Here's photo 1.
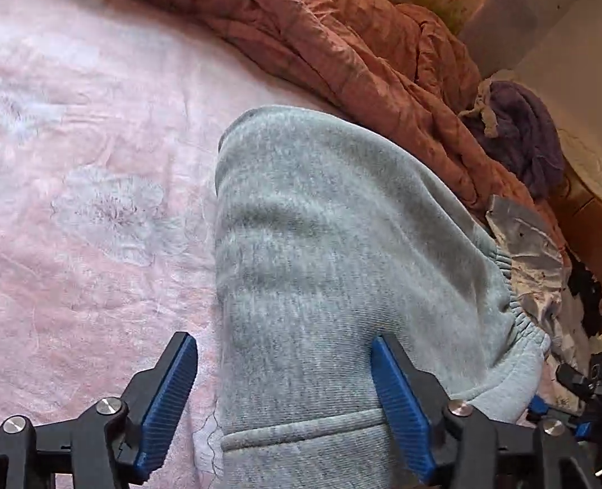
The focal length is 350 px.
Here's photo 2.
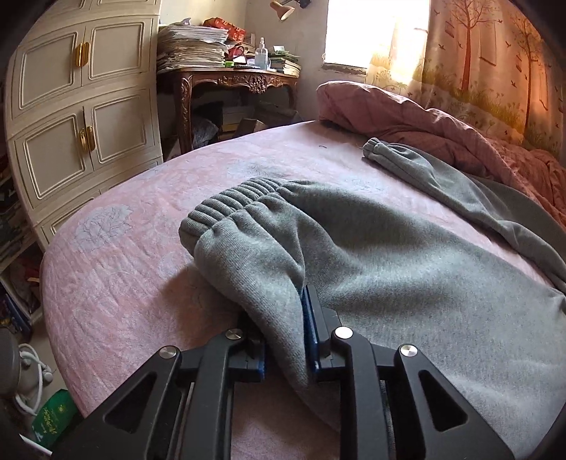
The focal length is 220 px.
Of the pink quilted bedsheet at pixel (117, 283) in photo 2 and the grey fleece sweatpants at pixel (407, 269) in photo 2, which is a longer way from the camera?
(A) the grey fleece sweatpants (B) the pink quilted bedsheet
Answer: (A)
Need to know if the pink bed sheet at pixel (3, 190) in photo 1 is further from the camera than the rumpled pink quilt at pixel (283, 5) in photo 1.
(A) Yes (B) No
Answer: (B)
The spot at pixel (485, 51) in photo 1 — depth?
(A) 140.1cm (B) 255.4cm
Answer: (A)
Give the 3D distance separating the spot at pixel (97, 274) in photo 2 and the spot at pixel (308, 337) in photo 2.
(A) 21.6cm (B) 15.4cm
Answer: (B)
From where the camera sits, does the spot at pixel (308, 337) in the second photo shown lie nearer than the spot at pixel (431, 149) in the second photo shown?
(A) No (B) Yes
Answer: (B)
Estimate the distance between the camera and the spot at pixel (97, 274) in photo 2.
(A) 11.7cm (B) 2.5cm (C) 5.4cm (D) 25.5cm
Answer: (A)
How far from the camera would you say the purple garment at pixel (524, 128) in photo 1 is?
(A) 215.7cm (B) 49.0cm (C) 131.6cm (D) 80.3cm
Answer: (D)
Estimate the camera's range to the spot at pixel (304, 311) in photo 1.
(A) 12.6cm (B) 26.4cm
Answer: (A)
